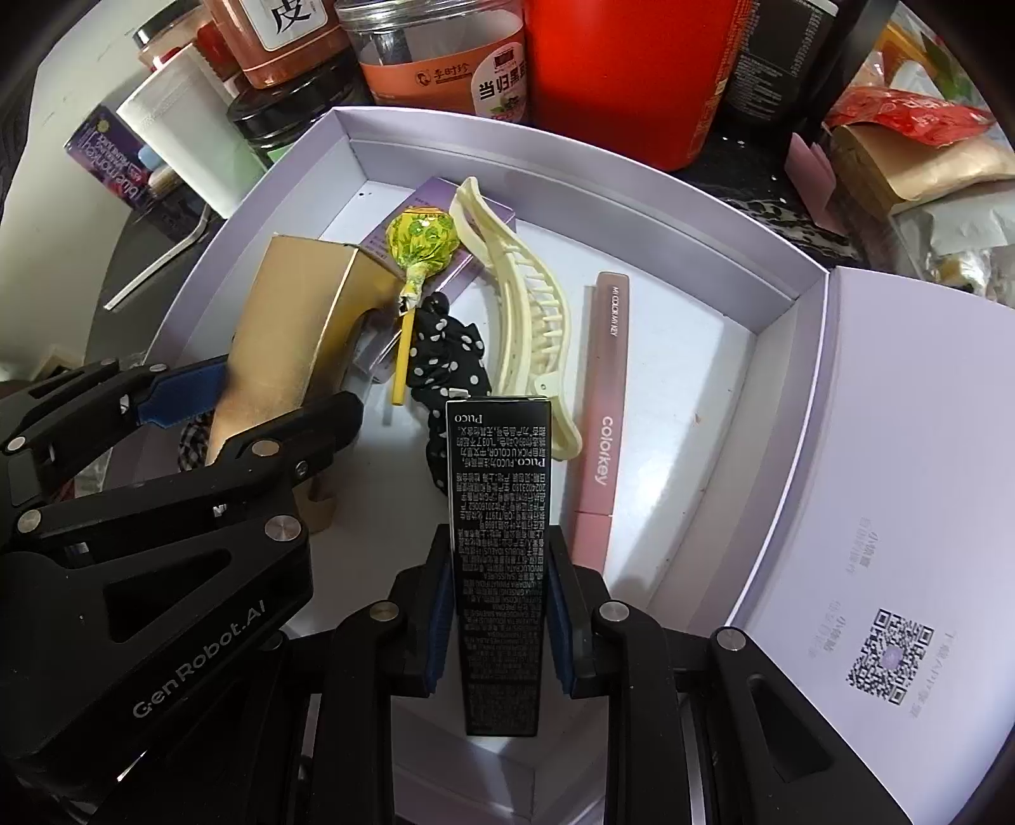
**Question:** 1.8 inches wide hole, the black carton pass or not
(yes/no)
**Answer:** Yes

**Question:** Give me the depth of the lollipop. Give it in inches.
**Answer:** 4.7 inches

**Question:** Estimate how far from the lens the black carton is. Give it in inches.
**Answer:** 3.8 inches

